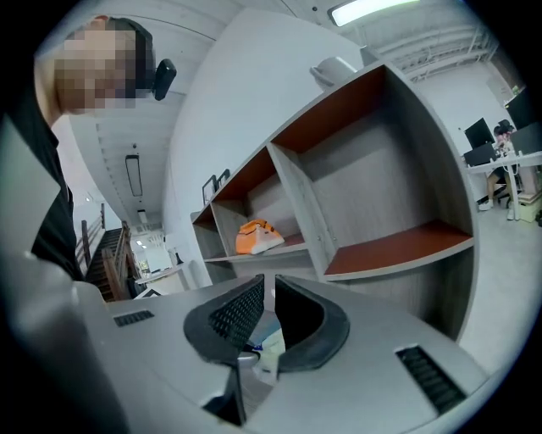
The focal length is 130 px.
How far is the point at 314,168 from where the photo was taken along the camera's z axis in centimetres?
30.5

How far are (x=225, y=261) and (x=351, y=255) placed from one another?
2.156 ft

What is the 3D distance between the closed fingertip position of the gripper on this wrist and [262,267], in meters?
0.436

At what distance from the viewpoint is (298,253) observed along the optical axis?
1.249ft

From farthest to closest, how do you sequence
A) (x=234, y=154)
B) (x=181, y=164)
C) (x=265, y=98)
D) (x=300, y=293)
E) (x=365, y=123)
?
1. (x=181, y=164)
2. (x=234, y=154)
3. (x=265, y=98)
4. (x=365, y=123)
5. (x=300, y=293)

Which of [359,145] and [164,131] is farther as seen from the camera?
[164,131]

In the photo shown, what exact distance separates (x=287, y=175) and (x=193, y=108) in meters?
1.223

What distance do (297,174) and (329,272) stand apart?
0.203 m

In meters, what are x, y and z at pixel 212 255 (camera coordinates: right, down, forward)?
(-0.324, 0.229, 0.652)

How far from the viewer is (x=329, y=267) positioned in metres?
0.220

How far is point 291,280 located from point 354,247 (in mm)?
235

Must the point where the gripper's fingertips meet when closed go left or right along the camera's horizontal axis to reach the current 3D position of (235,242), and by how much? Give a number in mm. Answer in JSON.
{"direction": "left", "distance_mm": 122}

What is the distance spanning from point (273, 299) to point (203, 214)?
493 millimetres

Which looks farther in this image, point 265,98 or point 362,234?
point 265,98

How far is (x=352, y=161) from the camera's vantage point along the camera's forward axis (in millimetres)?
245

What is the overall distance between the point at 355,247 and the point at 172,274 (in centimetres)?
122.3

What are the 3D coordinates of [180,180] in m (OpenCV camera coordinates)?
(-0.945, -0.348, 1.161)

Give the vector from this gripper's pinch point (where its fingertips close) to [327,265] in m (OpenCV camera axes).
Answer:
(0.115, 0.046, 0.116)

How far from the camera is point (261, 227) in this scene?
301mm

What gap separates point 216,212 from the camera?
435mm

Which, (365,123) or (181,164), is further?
(181,164)

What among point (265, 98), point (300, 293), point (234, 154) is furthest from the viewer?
point (234, 154)

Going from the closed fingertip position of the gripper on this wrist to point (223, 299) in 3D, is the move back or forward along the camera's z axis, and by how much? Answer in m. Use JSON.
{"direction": "back", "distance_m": 0.040}

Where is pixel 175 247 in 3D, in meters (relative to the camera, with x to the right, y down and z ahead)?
(-1.116, 0.388, 1.276)

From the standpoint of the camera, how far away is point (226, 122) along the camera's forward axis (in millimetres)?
522

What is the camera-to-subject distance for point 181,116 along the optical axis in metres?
1.077

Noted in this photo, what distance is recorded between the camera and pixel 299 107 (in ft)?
0.968
